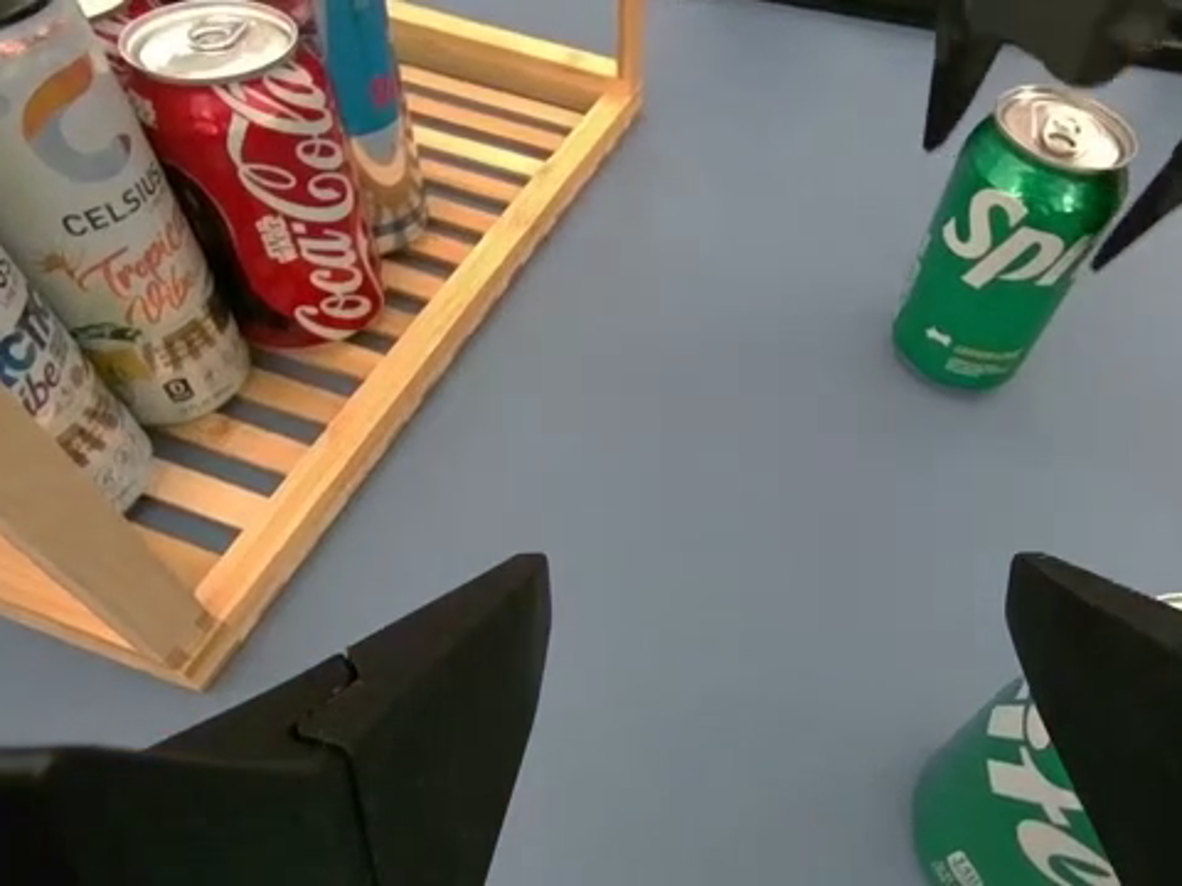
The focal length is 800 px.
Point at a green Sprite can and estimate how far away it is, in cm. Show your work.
Position in the image: (1035, 193)
Edges: (940, 204), (1074, 271)
Size in pixels = sqrt((1074 - 940)^2 + (271 - 204)^2) = 150 px
Real size: about 6.0 cm
Depth = focal length * real size / size in pixels = 800 * 6.0 / 150 = 32.0 cm
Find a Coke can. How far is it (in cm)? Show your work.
Position in the image: (232, 89)
Edges: (182, 199), (344, 138)
Size in pixels = sqrt((344 - 182)^2 + (199 - 138)^2) = 173 px
Real size: about 5.9 cm
Depth = focal length * real size / size in pixels = 800 * 5.9 / 173 = 27.3 cm
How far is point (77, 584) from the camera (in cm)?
19.8
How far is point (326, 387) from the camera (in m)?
0.34
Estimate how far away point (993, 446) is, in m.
0.36
